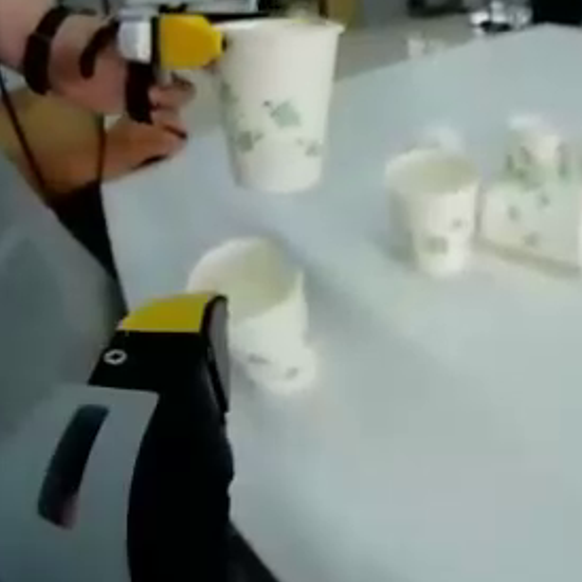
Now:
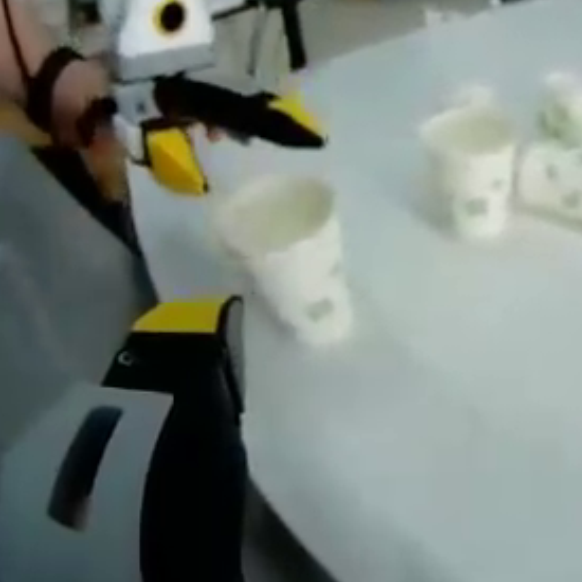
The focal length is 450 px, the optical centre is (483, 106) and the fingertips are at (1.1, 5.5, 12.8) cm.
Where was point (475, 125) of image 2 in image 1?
[438, 167]
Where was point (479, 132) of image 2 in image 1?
[442, 173]
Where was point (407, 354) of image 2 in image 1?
[363, 387]
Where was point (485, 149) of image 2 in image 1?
[447, 190]
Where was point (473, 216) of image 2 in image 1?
[433, 255]
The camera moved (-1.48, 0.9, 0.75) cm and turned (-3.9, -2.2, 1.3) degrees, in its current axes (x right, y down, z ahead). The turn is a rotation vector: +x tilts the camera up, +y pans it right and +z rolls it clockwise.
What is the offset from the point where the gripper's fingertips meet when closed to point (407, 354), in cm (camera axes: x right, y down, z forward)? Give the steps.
Same point in image 1: (363, 387)
Lens distortion: too large to triangulate
Depth by eye ≈ 23.6 cm
Right of the camera ≈ -4.5 cm
Down from the camera ≈ 14.8 cm
From the fingertips = (right, down, depth) - fingertips = (-4.5, 14.8, 23.6) - (1.1, 5.5, 12.8) = (-5.6, 9.3, 10.8) cm
Would the fingertips close on that exact spot? no
